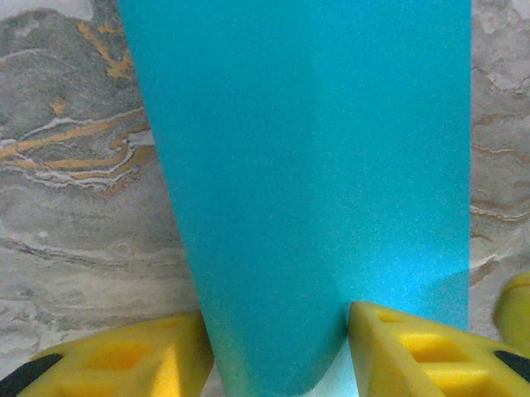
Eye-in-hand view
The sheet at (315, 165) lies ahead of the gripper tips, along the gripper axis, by 0.7 cm.
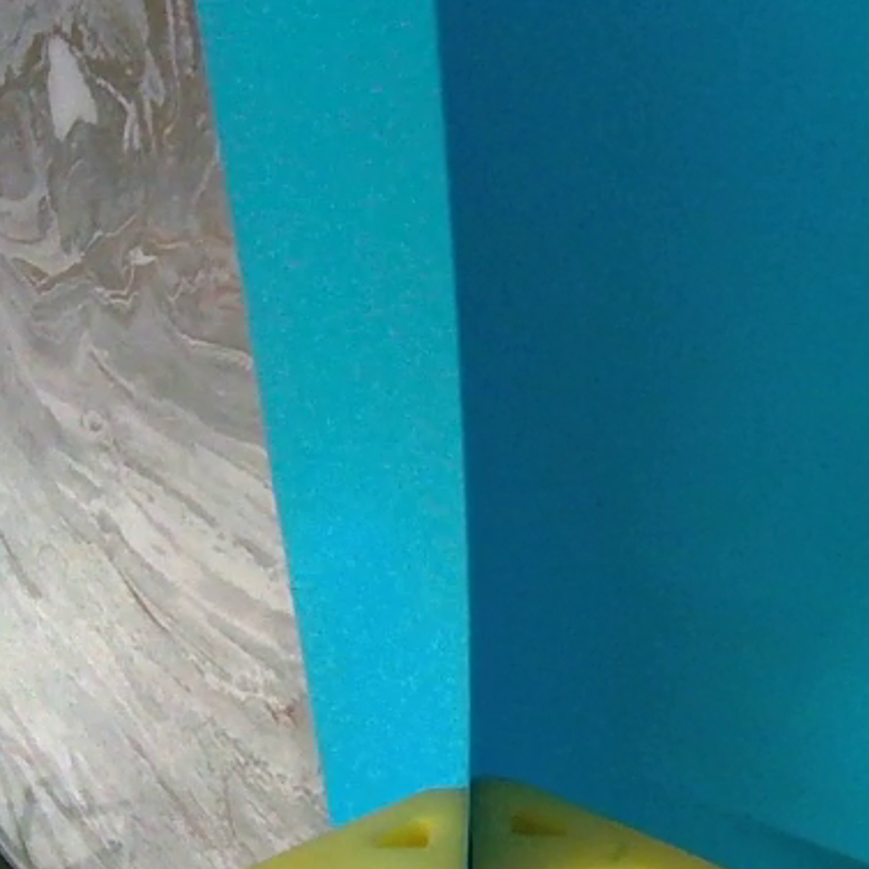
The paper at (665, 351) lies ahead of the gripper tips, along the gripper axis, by 1.1 cm.
